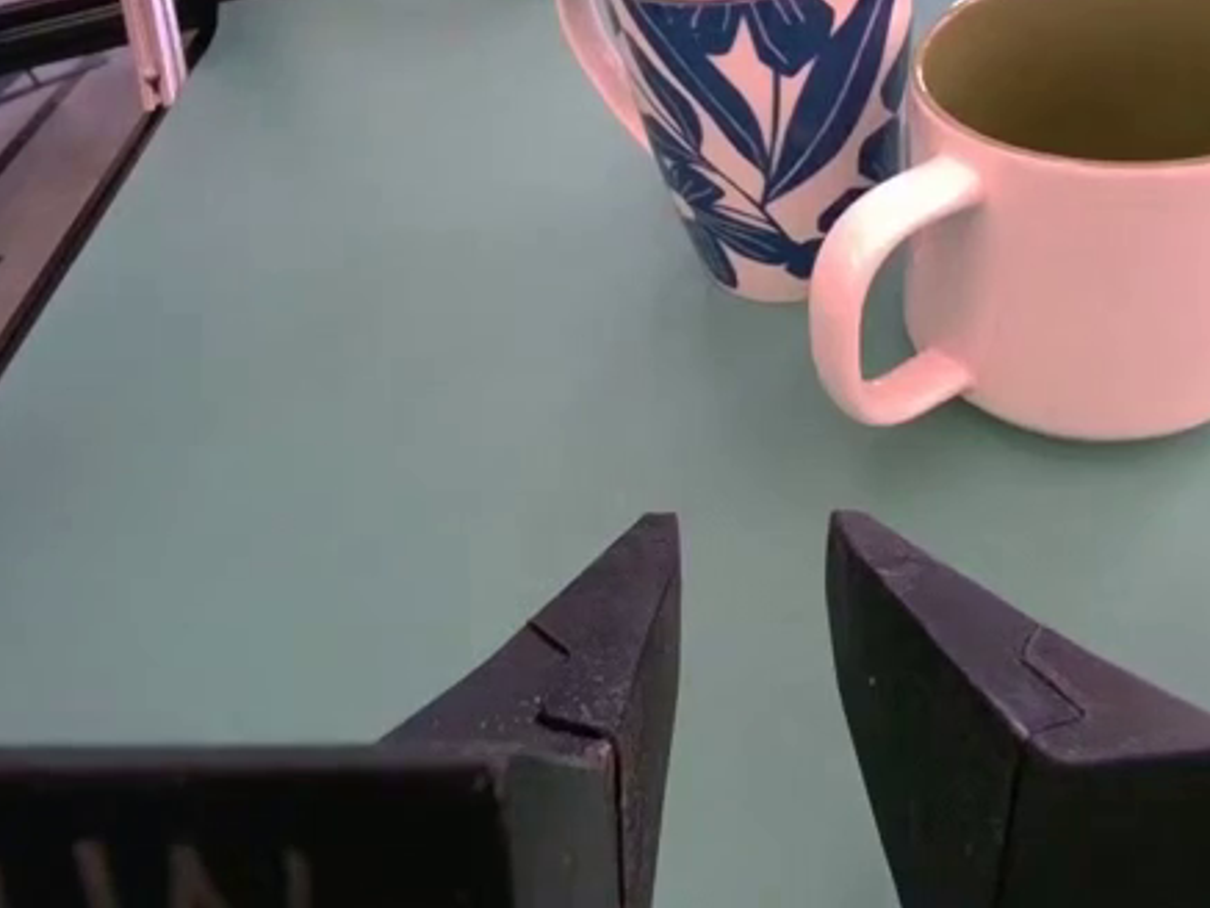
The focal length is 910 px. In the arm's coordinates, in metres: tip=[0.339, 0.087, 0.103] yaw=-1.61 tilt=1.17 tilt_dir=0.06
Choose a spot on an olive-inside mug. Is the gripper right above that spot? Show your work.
Olive-inside mug: at (1136, 192)
Where the gripper would land: (858, 865)
Error right in the image ~ 0.073 m
Error up in the image ~ 0.089 m
Image right, in the arm's axes = (cos(yaw), sin(yaw)) = (cos(-1.61), sin(-1.61)) = (-0.039, -0.999)
Image up, in the arm's axes = (-sin(yaw), cos(yaw)) = (0.999, -0.039)
Move = error right * image right + error up * image up = 0.073 * (-0.039, -0.999) + 0.089 * (0.999, -0.039) = (0.086, -0.076) m
Target = tip + move = (0.339, 0.087) + (0.086, -0.076) = (0.425, 0.011) m
Length of the move = sqrt(0.086**2 + (-0.076)**2) = 0.115 m
Lined up (within 0.02 m)? 0.115 >= 0.02, so no
